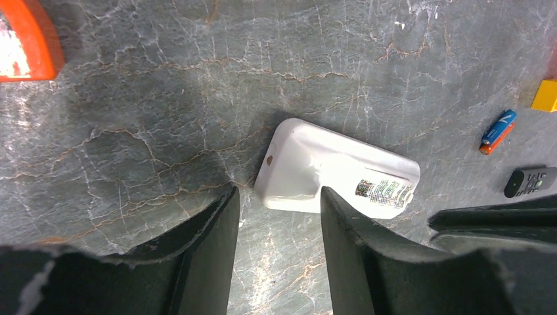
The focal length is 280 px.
Ignoring sideways offset, the blue battery is ahead of the fingertips along the approach axis by 12.9 centimeters.
The gap from the gripper tips to the remote is around 41.9 centimeters.
The off-center distance of the orange block at (31, 55) from the gripper centerline is 5.8 centimeters to the left.
The lateral shift required before the jaws line up with the blue battery is 22.9 centimeters to the right.
